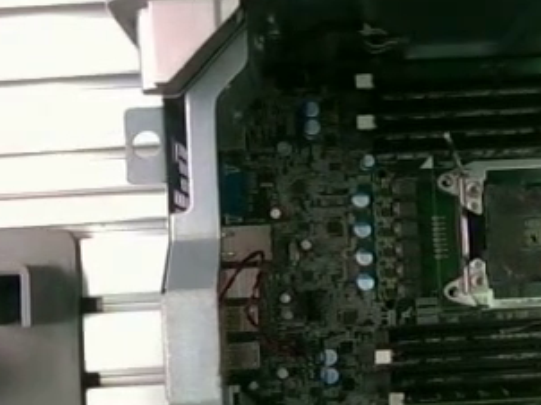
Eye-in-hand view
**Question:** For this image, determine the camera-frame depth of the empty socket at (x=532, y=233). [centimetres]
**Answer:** 35.3 cm

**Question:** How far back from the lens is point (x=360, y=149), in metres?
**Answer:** 0.360 m

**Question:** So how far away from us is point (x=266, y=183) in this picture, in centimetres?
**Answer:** 36.2 cm

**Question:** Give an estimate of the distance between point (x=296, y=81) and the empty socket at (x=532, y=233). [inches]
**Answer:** 5.6 in

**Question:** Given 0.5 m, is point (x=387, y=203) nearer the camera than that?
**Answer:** yes

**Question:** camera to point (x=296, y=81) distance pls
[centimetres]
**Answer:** 36.5 cm

